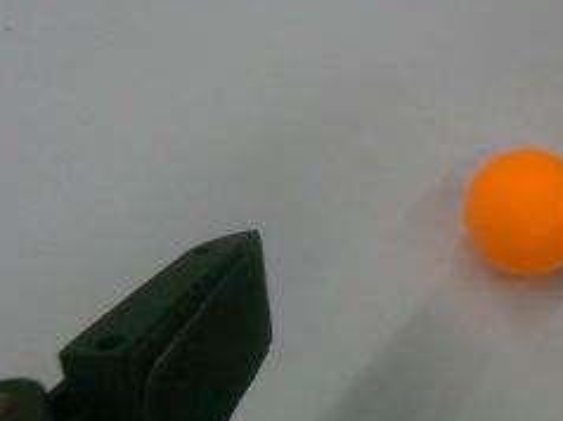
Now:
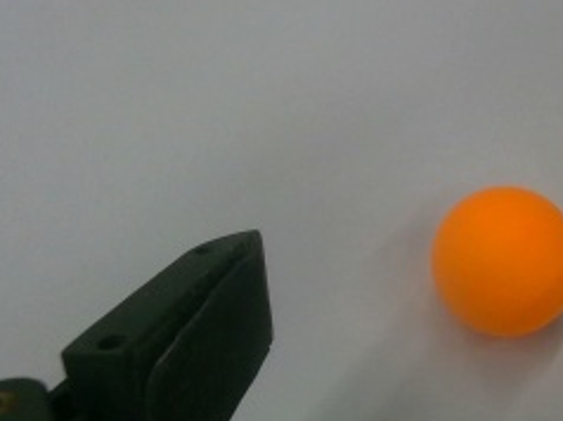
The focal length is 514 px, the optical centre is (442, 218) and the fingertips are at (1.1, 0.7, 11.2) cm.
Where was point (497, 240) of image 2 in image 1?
[522, 193]
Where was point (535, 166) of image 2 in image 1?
[550, 139]
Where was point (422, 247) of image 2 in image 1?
[455, 201]
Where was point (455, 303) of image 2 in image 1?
[484, 247]
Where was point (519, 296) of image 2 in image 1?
[539, 240]
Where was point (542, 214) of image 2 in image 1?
[561, 173]
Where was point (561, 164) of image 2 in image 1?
out of view
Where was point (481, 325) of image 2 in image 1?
[505, 266]
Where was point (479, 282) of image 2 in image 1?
[505, 228]
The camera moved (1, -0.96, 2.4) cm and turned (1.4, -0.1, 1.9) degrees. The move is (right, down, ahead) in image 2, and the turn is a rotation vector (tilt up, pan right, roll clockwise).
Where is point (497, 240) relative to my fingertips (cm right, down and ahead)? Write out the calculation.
Same point in image 1: (522, 193)
Lens distortion: small
Corrected for the turn = (522, 193) rotated by (-1.4, 0.1, -1.9) degrees = (522, 203)
Shift in y = 203 - 240 = -37 px
Pixels from centre = 203 - 218 = -15 px
Depth = (focal length × move down - pixels from centre × move ahead) / shift = (514 × (-0.96) - (-15) × 2.4) / (-37) = (-493.44 - (-36)) / (-37) = -457.44 / (-37) = 12.4 cm
Right of the camera = (x - centre x) × depth / focal length = (497 - 442) × 12.4 / 514 = 1.3 cm
Down from the camera = (y - centre y) × depth / focal length = (240 - 218) × 12.4 / 514 = 0.5 cm
Offset = (right, down, depth) - fingertips = (1.3, 0.5, 12.4) - (1.1, 0.7, 11.2) = (0.2, -0.2, 1.2) cm
Between the fingers? maybe
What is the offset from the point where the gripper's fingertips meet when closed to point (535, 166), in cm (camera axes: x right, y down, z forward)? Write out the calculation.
Same point in image 1: (550, 139)
Lens distortion: small
Corrected for the turn = (550, 139) rotated by (-1.4, 0.1, -1.9) degrees = (548, 148)
Shift in y = 148 - 166 = -18 px
Pixels from centre = 148 - 218 = -70 px
Depth = (focal length × move down - pixels from centre × move ahead) / shift = (514 × (-0.96) - (-70) × 2.4) / (-18) = (-493.44 - (-168)) / (-18) = -325.44 / (-18) = 18.1 cm
Right of the camera = (x - centre x) × depth / focal length = (535 - 442) × 18.1 / 514 = 3.3 cm
Down from the camera = (y - centre y) × depth / focal length = (166 - 218) × 18.1 / 514 = -1.8 cm
Offset = (right, down, depth) - fingertips = (3.3, -1.8, 18.1) - (1.1, 0.7, 11.2) = (2.2, -2.5, 6.9) cm
Between the fingers? no
